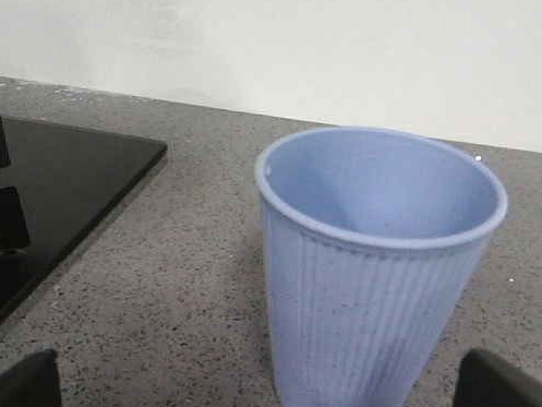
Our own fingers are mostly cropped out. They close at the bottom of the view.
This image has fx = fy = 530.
Along the tool axis, the pale blue ribbed cup located at x=380, y=217 sits beyond the tool tip by 11.2 cm.
Relative to my fingers, the pale blue ribbed cup located at x=380, y=217 is on my right.
